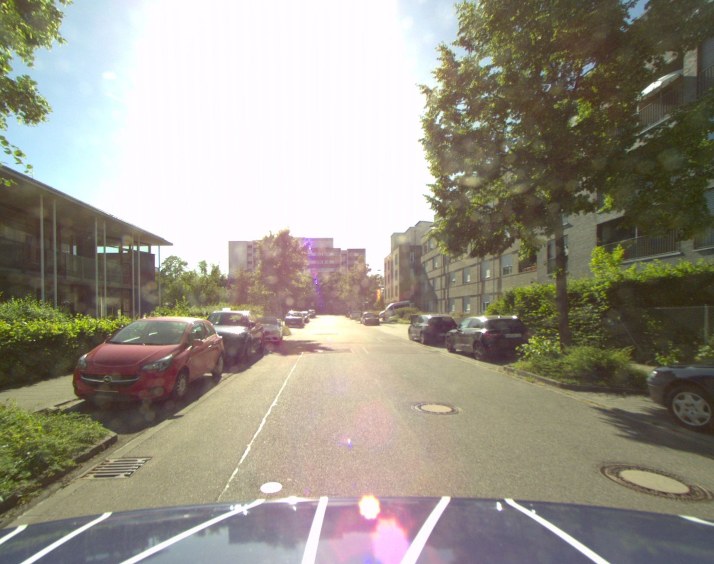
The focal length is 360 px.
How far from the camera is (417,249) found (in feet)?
214

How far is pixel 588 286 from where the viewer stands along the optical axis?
1274cm

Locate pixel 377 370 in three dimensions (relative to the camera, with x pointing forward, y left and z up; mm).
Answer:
(10048, -523, -2517)

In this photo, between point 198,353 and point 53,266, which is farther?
point 53,266

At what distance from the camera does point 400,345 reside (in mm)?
17699

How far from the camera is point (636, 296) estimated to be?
11440mm

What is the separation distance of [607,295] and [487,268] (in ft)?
80.2

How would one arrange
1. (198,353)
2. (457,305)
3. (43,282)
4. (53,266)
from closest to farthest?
(198,353) → (53,266) → (43,282) → (457,305)

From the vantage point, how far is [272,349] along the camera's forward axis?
16.3 m

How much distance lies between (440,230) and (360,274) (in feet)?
158

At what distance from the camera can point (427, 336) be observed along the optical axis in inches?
683

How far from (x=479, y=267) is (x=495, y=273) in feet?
11.3

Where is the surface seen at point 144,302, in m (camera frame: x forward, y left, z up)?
(25.55, 15.99, -1.53)

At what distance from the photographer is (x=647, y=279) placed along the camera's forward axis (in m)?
11.7

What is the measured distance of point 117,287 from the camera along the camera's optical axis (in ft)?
75.3

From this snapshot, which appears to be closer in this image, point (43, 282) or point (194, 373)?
point (194, 373)

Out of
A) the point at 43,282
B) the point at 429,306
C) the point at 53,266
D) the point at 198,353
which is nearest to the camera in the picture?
the point at 198,353

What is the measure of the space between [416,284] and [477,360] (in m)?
53.2

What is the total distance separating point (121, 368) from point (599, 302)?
12977 mm

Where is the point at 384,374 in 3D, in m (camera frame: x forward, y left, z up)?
(9.53, -0.71, -2.47)

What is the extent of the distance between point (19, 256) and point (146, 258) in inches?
460

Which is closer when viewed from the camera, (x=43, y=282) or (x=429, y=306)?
(x=43, y=282)

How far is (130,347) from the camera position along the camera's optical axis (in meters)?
6.67
